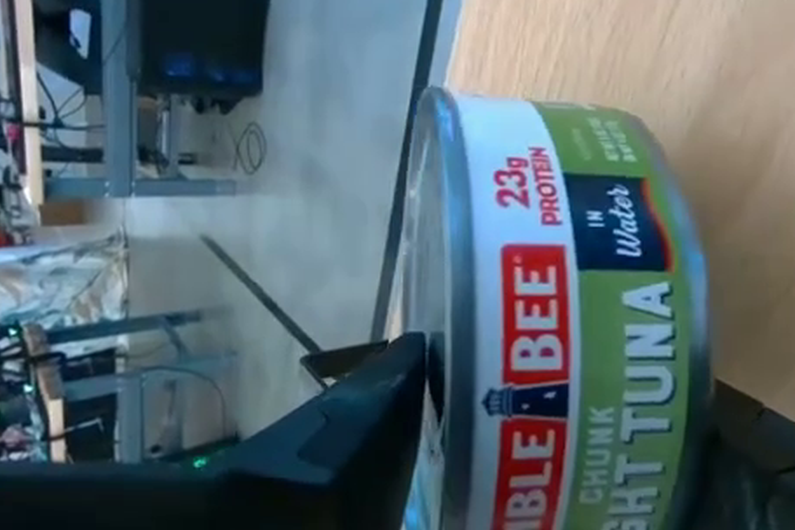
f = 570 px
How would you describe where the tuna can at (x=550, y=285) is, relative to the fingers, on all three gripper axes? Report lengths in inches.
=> Right: 0.0 inches, up: 1.2 inches, back: 1.3 inches
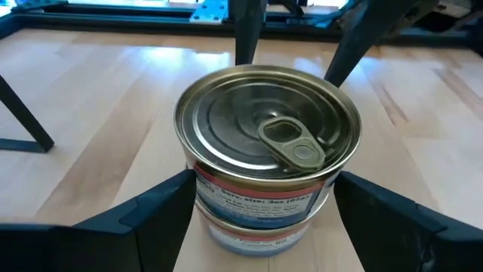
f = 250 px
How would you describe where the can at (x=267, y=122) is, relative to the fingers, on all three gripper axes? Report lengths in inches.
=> Right: 0.0 inches, up: 1.0 inches, forward: 0.3 inches
